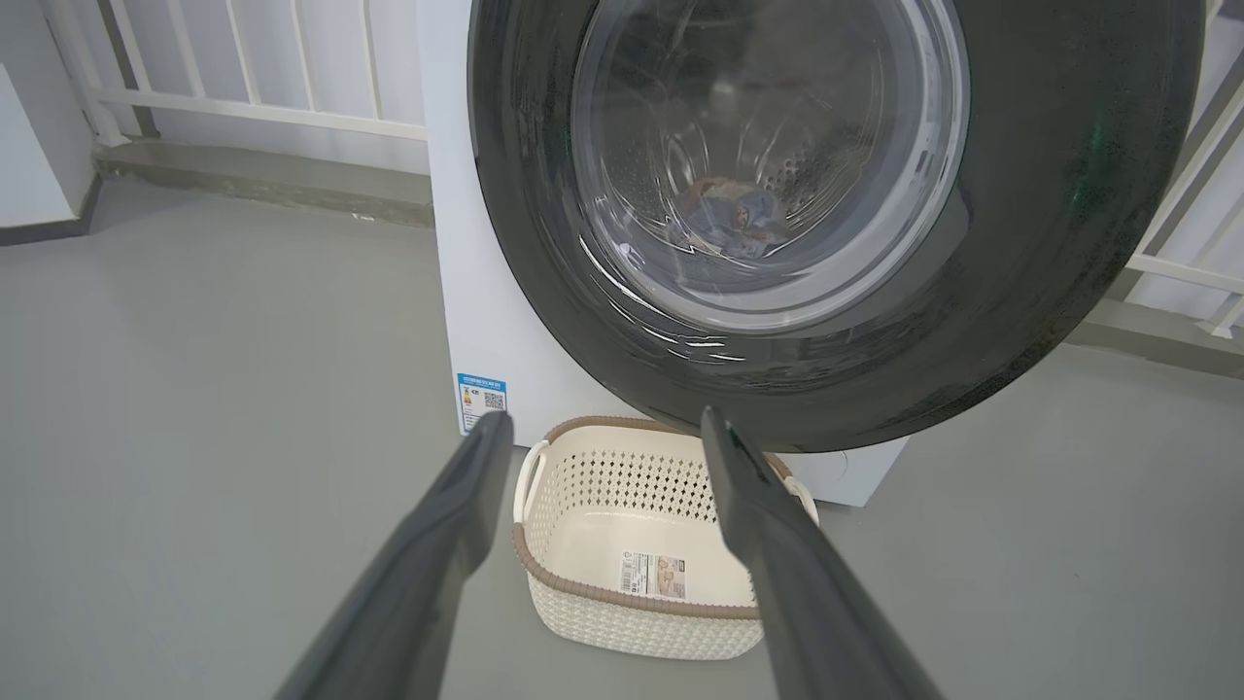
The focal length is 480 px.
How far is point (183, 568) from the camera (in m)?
0.489
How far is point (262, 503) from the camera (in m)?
0.561
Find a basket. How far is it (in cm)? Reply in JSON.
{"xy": [615, 513], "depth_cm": 59.7}
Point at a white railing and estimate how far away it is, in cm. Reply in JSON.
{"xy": [183, 105], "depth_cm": 122.5}
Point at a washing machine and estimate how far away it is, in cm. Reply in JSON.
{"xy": [836, 181], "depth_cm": 43.2}
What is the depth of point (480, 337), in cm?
55.5
